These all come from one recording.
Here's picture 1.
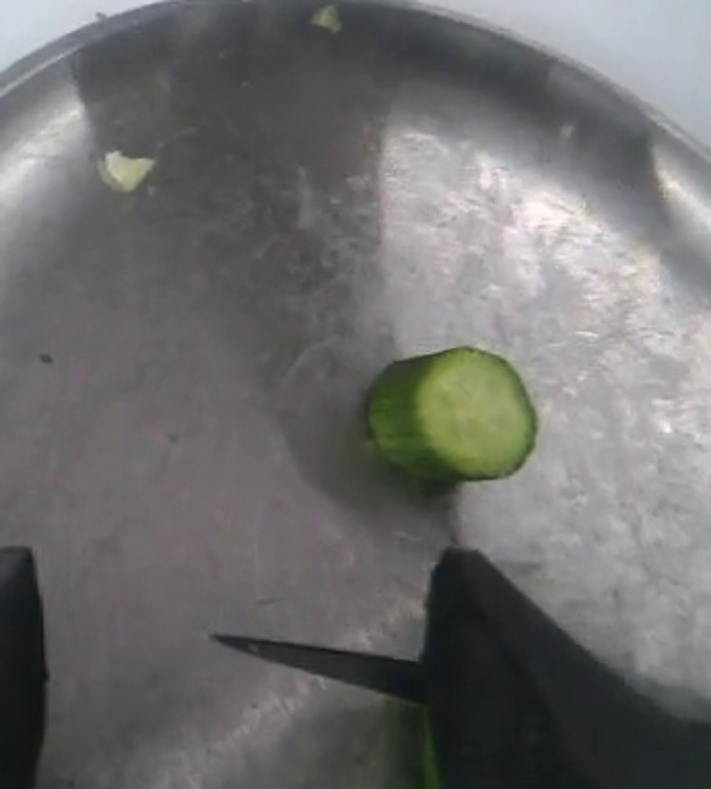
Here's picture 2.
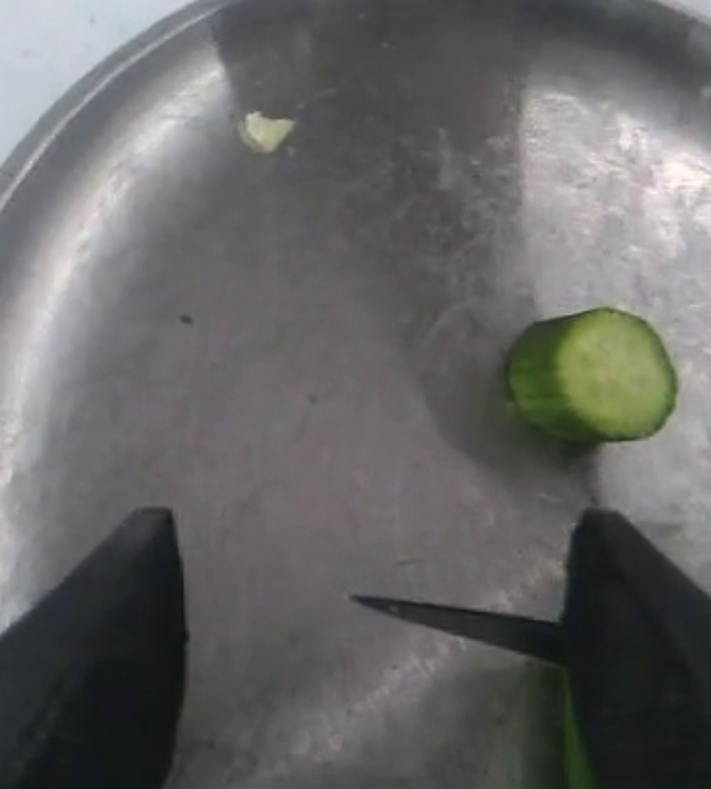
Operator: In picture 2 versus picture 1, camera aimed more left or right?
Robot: Left.
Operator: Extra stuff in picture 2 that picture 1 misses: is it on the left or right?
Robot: Left.
